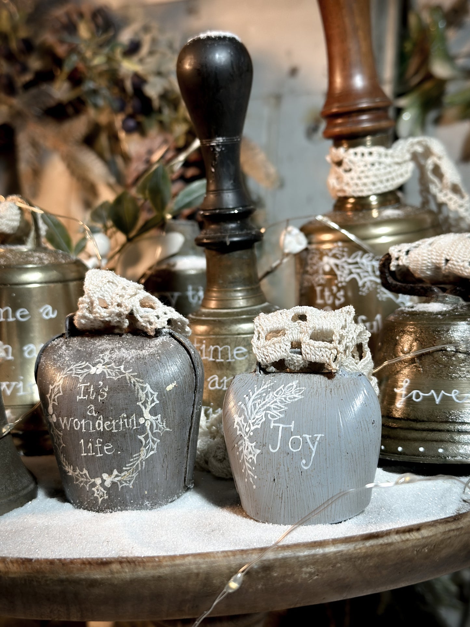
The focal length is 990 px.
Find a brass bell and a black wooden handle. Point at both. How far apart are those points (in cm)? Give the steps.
Brass bell: at (223, 211), depth ≈ 52.4 cm
Black wooden handle: at (220, 129), depth ≈ 51.8 cm
Difference in the image plane ≈ 4.2 cm
Depth difference = 52.4 - 51.8 = 0.6 cm
Total distance = sqrt(difference in the image plane^2 + depth difference^2) = sqrt(4.2^2 + 0.6^2) = 4.2 cm
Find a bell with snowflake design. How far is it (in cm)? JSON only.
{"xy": [122, 398], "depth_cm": 44.5}
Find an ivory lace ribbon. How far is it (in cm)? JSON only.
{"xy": [314, 340], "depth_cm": 45.3}
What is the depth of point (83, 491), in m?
0.46
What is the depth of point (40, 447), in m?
0.54
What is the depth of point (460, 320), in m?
0.48
